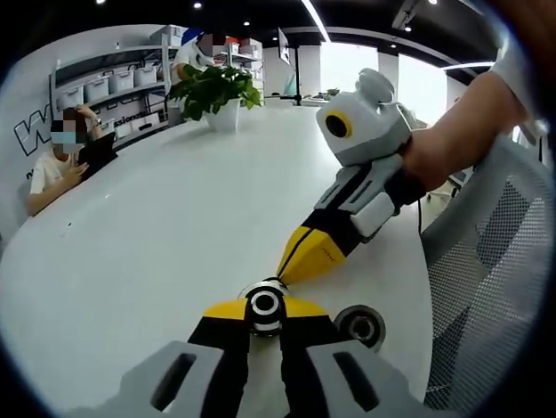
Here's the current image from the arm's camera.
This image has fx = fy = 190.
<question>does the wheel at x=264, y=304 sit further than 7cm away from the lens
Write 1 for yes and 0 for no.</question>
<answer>1</answer>
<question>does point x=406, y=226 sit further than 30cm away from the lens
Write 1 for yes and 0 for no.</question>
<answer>0</answer>
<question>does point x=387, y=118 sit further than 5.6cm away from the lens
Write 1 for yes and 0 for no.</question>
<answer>1</answer>
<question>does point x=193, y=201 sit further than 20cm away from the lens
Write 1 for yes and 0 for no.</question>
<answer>1</answer>
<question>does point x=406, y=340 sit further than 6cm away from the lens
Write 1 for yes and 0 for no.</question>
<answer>1</answer>
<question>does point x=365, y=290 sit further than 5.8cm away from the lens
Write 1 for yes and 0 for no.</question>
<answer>1</answer>
